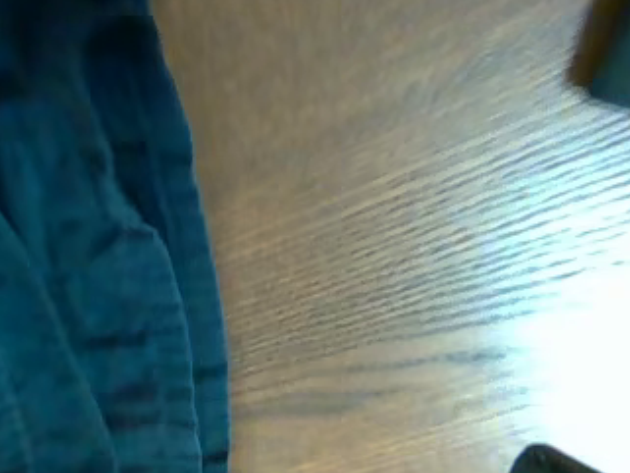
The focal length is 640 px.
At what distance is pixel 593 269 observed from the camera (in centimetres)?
20.3

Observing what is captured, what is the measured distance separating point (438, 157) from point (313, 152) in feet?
0.115

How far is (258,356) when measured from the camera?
8.31 inches

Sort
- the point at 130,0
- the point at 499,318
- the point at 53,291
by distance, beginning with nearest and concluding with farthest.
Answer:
the point at 130,0 → the point at 53,291 → the point at 499,318

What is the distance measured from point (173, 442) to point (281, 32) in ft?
0.449

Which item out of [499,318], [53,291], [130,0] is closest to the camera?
[130,0]

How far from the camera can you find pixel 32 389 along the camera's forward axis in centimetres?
19.1

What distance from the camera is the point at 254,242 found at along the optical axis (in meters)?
0.194

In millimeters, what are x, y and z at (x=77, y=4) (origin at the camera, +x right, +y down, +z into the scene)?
(-62, -61, 159)

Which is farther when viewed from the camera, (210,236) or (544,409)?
(544,409)

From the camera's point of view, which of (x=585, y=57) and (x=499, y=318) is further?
(x=499, y=318)

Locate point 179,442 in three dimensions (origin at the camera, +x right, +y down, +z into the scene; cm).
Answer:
(-4.6, 7.0, 21.2)

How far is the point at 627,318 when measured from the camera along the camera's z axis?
0.210 meters

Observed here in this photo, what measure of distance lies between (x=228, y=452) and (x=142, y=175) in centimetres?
10.9

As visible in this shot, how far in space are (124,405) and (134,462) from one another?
0.022 m

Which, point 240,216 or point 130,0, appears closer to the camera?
point 130,0

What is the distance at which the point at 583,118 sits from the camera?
0.184 meters

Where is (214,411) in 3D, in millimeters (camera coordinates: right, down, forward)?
(-34, 59, 212)

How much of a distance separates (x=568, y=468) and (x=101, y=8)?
14.5 cm

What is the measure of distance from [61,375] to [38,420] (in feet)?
0.057

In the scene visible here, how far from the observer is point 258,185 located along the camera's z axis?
187 mm

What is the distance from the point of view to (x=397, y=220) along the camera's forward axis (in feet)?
0.636

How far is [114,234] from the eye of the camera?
0.180 m
